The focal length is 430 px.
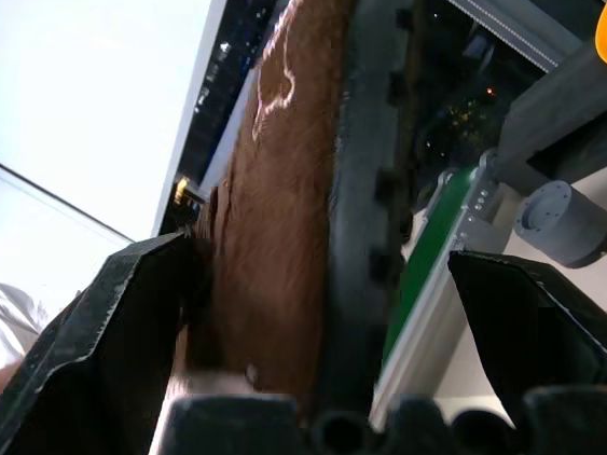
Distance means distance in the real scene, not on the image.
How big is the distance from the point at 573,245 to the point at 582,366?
1.259 ft

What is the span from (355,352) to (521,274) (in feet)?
0.110

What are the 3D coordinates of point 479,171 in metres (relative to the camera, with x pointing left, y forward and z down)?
(-0.219, 0.538, -0.069)

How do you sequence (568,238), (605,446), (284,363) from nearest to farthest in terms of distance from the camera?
(605,446)
(284,363)
(568,238)

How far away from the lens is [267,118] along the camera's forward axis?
8.6cm

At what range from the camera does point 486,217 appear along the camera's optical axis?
1.726 feet

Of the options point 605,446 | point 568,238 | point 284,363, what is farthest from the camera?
point 568,238

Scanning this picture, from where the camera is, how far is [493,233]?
0.525 meters

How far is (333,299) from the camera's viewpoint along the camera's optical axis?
0.227 feet

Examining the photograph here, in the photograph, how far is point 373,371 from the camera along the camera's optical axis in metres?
0.067

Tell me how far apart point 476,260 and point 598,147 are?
1.457 feet

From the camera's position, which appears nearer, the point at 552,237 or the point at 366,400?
the point at 366,400

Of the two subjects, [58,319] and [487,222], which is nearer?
[58,319]

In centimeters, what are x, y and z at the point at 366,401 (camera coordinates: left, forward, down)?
(-1.0, 6.5, 2.7)

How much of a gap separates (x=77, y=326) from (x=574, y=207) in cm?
42.8

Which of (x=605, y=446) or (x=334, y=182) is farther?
(x=334, y=182)

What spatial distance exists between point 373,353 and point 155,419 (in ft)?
0.131

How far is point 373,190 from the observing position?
0.242 ft

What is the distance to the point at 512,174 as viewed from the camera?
50.2cm

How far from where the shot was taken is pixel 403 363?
0.457 metres

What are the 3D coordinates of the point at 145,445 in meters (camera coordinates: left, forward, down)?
(0.026, 0.067, 0.035)

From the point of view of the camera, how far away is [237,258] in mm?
80
